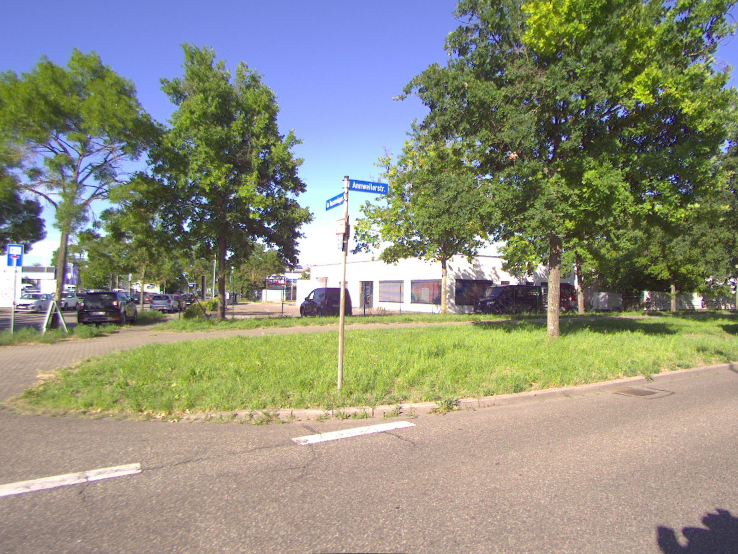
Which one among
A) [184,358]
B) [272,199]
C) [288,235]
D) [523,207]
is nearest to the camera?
[184,358]

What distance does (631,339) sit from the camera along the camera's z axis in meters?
12.3

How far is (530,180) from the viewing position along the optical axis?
1154 cm

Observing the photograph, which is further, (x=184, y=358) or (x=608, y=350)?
(x=608, y=350)

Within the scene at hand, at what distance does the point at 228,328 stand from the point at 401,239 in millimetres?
11888

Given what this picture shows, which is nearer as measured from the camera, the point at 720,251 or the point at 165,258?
the point at 720,251

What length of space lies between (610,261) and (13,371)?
40.3 m

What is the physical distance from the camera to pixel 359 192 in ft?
21.0

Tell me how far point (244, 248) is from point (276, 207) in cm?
191

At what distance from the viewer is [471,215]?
10881mm

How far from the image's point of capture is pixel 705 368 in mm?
9494

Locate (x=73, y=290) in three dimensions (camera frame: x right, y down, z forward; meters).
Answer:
(-28.51, 1.24, 43.51)

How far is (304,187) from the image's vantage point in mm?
19469

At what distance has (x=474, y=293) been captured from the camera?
96.8 ft

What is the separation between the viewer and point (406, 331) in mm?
13947

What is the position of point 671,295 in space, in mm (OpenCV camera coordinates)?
(28225, 1667, 42651)

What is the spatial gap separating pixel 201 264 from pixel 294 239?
37815 mm

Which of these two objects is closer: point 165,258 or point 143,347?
point 143,347

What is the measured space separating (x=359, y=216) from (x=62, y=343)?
1494 cm

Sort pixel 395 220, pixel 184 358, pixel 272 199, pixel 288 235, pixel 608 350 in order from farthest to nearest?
pixel 395 220 > pixel 288 235 > pixel 272 199 > pixel 608 350 > pixel 184 358

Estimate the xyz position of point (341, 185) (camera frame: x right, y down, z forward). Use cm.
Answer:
(-39, -122, 633)

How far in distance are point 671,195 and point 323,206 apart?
25.5ft

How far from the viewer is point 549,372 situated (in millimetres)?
7491
